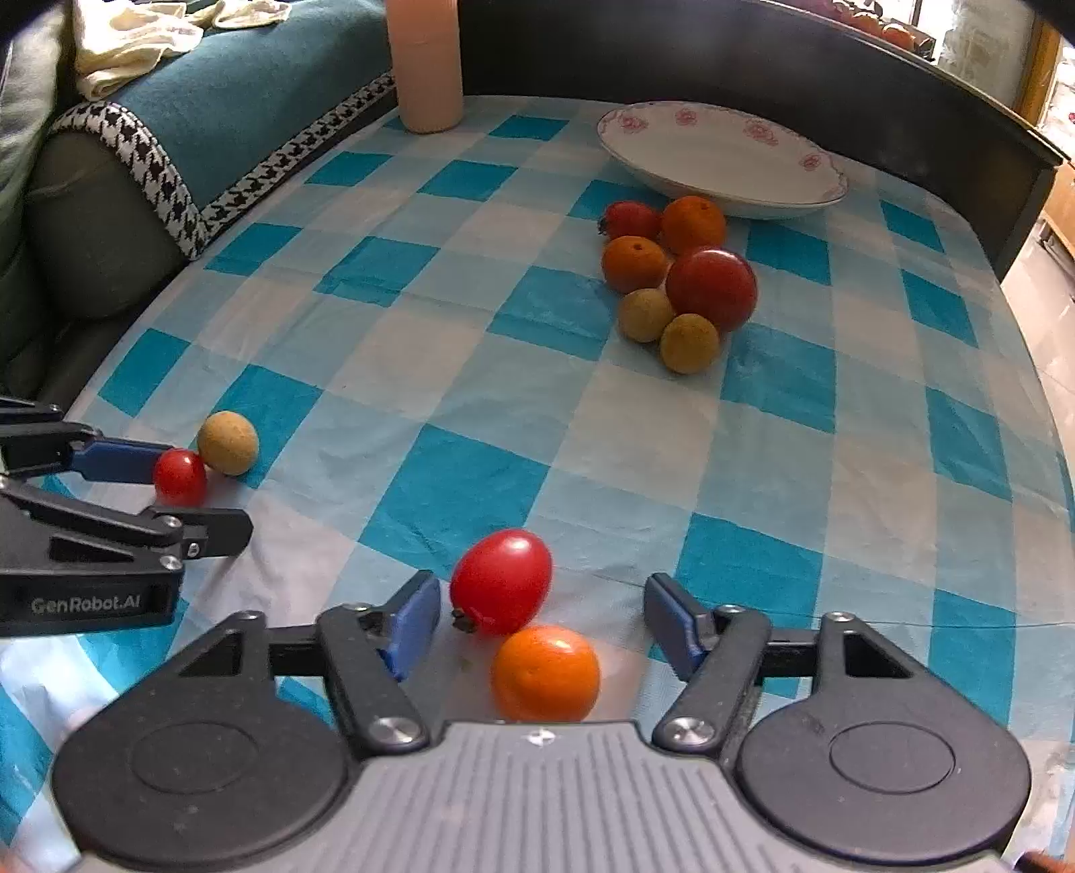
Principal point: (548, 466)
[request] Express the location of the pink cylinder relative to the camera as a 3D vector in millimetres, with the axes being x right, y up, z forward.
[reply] (-93, 330, 300)
